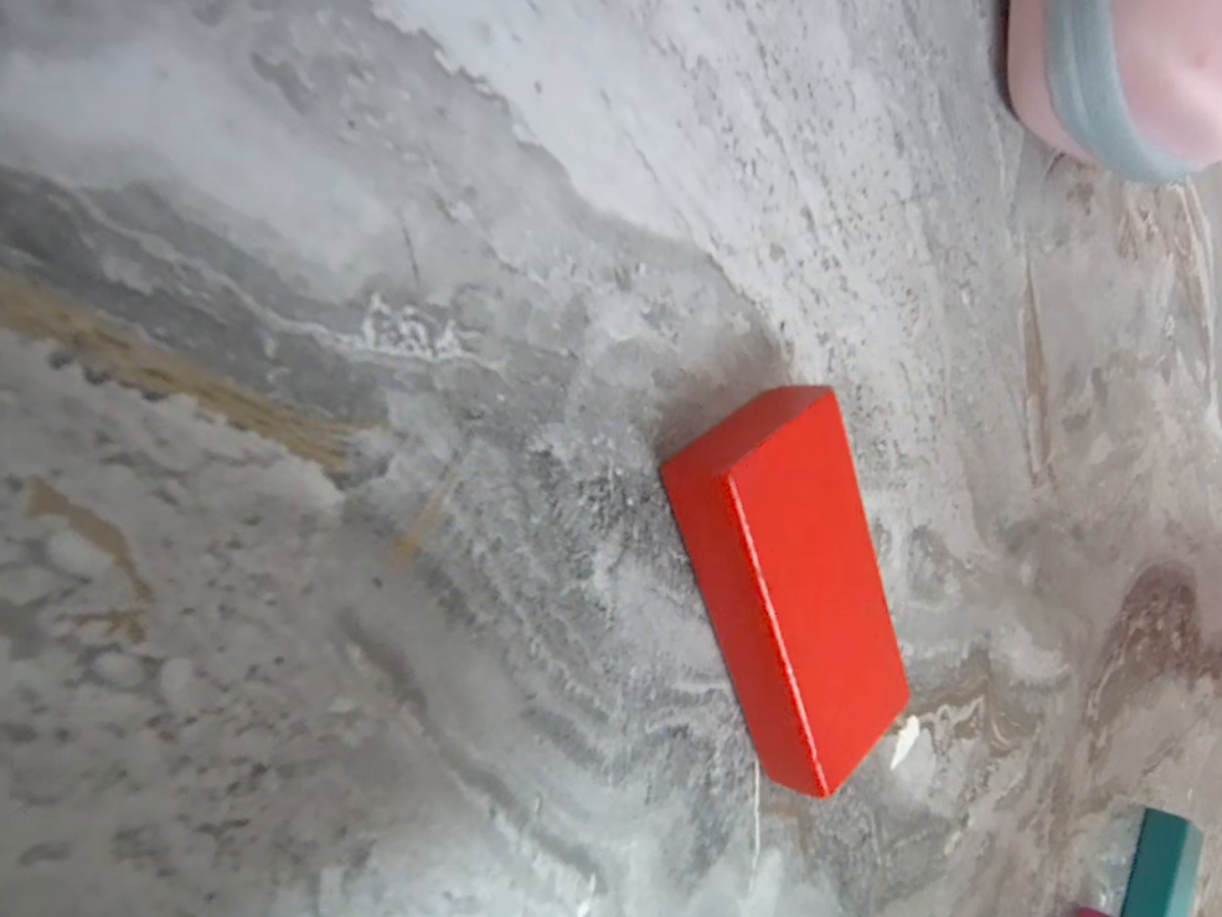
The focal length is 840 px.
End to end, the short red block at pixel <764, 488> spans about 2.5 inches.
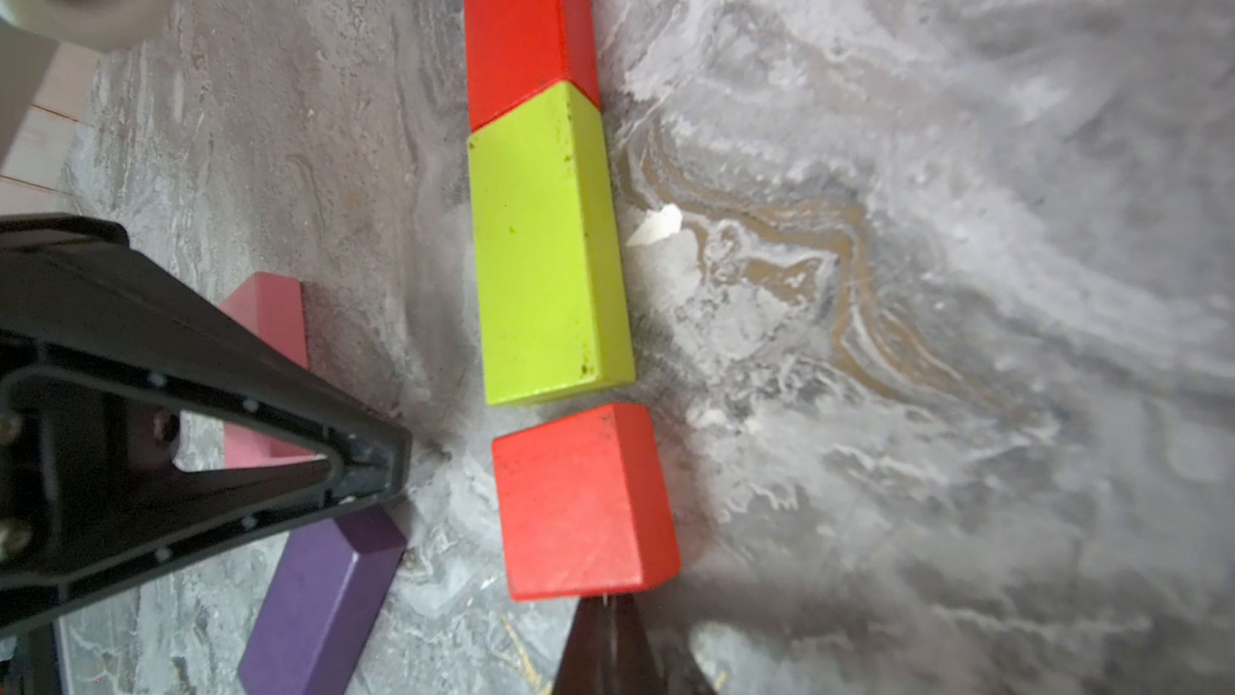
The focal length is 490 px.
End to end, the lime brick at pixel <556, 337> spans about 2.4 inches.
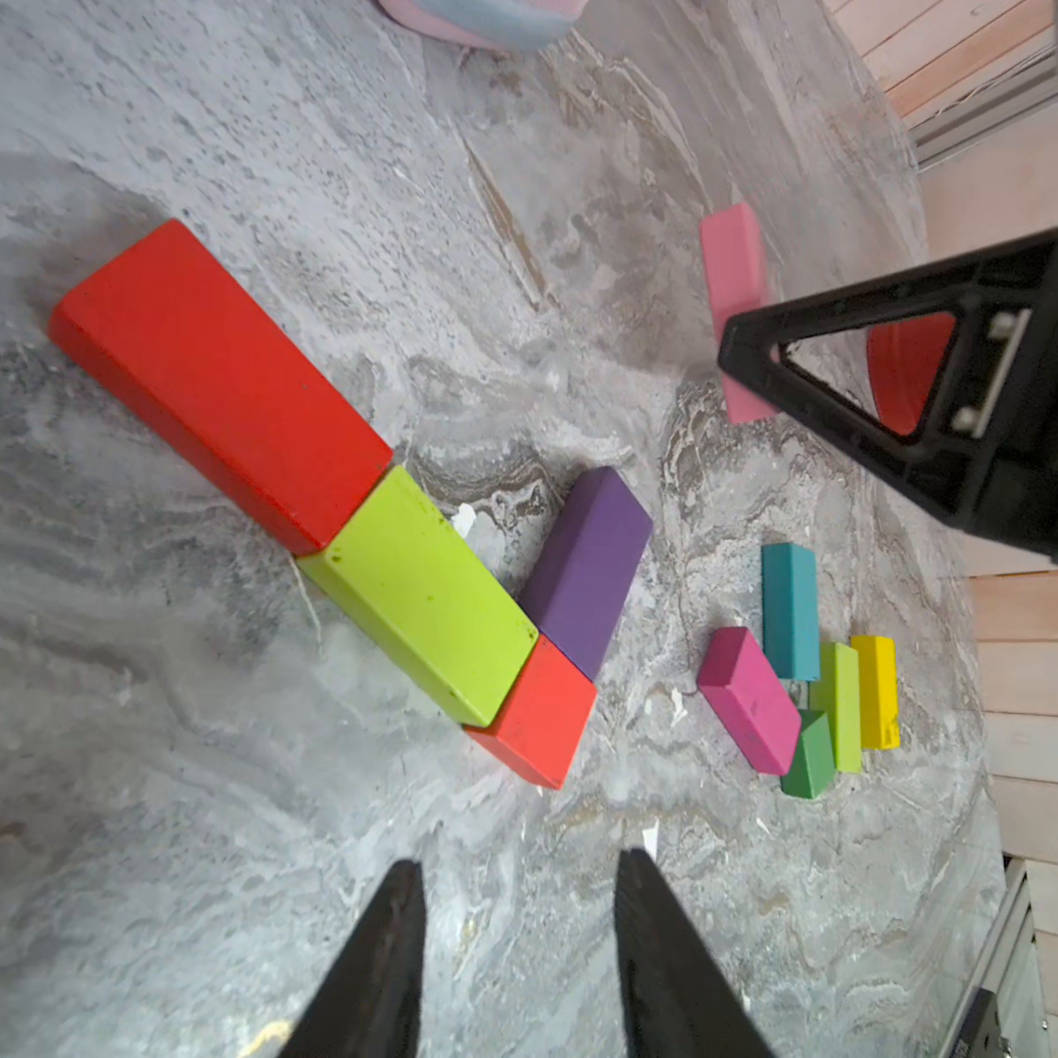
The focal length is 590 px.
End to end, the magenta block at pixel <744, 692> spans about 2.5 inches.
